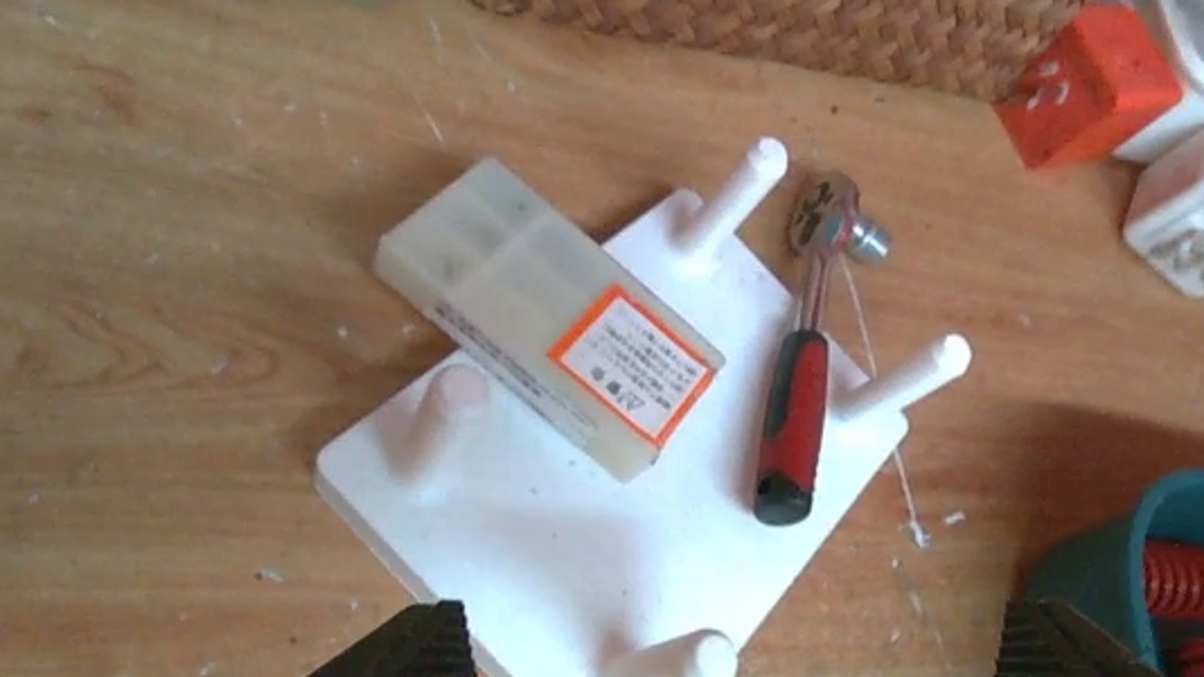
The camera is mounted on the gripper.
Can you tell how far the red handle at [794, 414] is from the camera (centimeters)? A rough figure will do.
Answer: 28
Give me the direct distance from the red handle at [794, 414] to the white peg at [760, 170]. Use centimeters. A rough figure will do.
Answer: 8
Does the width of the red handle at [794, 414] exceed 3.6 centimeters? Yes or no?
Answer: no
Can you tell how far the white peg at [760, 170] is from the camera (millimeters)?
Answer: 260
